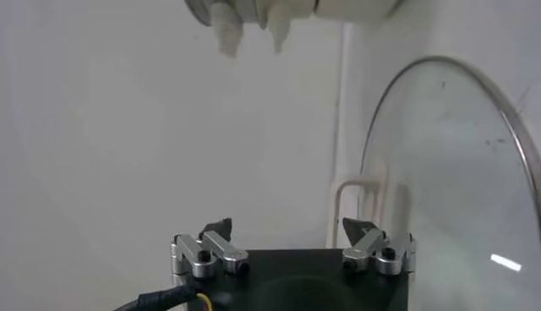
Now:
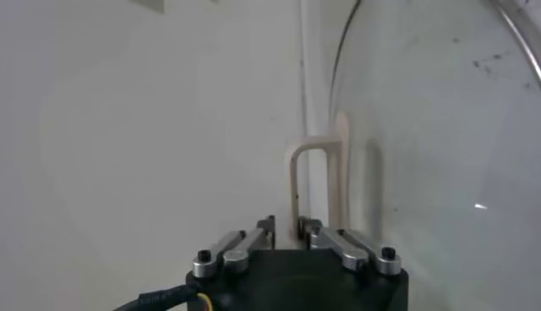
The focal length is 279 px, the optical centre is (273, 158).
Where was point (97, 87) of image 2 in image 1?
[156, 106]
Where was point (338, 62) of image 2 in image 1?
[376, 115]
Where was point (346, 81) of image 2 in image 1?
[382, 131]
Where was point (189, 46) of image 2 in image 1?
[240, 80]
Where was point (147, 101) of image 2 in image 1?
[196, 123]
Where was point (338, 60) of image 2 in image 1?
[376, 113]
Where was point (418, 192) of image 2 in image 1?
[438, 229]
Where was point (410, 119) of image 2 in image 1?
[436, 172]
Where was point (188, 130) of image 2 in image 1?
[229, 152]
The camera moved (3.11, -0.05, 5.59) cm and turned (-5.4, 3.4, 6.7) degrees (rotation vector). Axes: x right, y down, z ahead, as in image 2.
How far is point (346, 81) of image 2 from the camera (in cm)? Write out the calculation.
Match in image 1: (382, 131)
Lens distortion: small
Without the rotation = (382, 131) rotated by (5.4, -3.4, -6.7) degrees = (360, 93)
Parallax in x = 360 - 346 = 14 px
Pixels from centre = 360 - 273 = 87 px
Depth = (focal length * move right - pixels from centre * move ahead) / parallax = (279 * 3.11 - 87 * 5.59) / 14 = (867.69 - 486.33) / 14 = 381.36 / 14 = 27.2 cm
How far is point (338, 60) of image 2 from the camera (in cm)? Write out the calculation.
Match in image 1: (376, 113)
Lens distortion: small
Without the rotation = (376, 113) rotated by (5.4, -3.4, -6.7) degrees = (352, 76)
Parallax in y = 76 - 60 = 16 px
Pixels from centre = 76 - 158 = -82 px
Depth = (focal length * move down - pixels from centre * move ahead) / parallax = (279 * (-0.05) - (-82) * 5.59) / 16 = (-13.95 - (-458.38)) / 16 = 444.43 / 16 = 27.8 cm
